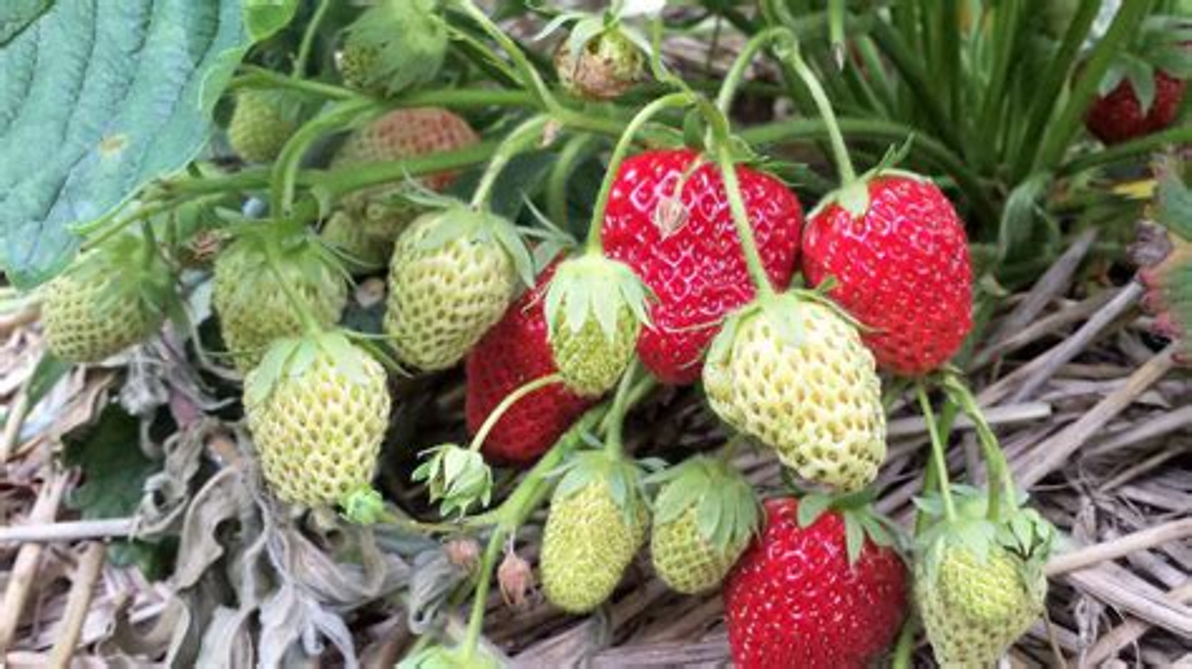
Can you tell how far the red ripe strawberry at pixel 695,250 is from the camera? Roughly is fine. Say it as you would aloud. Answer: four hundred fifty-five millimetres
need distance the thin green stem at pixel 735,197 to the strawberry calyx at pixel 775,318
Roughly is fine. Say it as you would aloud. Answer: twenty-two millimetres
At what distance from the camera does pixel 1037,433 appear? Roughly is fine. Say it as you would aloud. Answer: five hundred seventeen millimetres
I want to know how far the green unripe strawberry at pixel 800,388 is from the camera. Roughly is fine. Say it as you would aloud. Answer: four hundred eighteen millimetres
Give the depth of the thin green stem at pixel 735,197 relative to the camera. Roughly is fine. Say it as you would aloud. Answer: four hundred thirty-one millimetres
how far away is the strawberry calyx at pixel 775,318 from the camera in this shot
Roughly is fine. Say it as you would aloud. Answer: four hundred twenty-four millimetres
